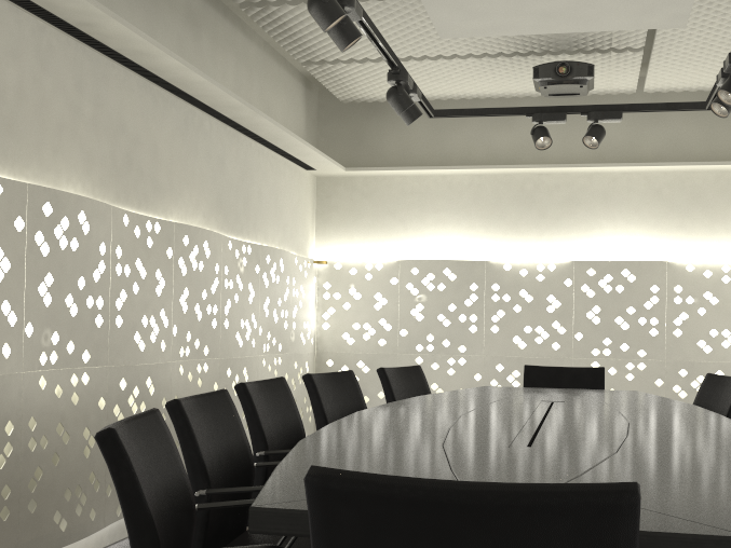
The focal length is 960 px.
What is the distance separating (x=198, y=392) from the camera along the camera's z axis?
4.78m

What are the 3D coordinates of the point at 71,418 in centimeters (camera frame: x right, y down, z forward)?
(-111, 55, 362)

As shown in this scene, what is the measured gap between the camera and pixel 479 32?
13.0 feet

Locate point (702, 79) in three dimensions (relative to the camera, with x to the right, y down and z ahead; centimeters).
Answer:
(206, -119, 588)

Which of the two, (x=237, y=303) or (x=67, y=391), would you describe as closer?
(x=67, y=391)

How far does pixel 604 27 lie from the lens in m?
3.85

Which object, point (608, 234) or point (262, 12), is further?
point (608, 234)

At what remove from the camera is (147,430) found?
75.0 inches

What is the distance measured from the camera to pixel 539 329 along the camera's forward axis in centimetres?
656

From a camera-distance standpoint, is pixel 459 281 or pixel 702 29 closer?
pixel 702 29

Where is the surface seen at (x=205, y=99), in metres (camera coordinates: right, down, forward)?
(-0.77, -0.84, 4.68)

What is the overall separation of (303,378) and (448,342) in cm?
317

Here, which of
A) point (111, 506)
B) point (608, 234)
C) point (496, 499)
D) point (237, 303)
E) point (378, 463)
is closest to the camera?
point (496, 499)

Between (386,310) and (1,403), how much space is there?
376cm

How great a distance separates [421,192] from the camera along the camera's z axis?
680 centimetres

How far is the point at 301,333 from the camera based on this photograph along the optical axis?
262 inches

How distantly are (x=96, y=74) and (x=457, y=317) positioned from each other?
131 inches

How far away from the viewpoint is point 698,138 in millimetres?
6393

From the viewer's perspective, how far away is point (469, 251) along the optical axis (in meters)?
6.70

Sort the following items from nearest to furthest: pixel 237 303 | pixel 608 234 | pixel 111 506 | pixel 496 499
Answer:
pixel 496 499 < pixel 111 506 < pixel 237 303 < pixel 608 234

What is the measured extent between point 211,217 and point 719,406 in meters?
2.68

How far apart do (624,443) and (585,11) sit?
1938mm

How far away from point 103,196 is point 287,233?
2.44 metres
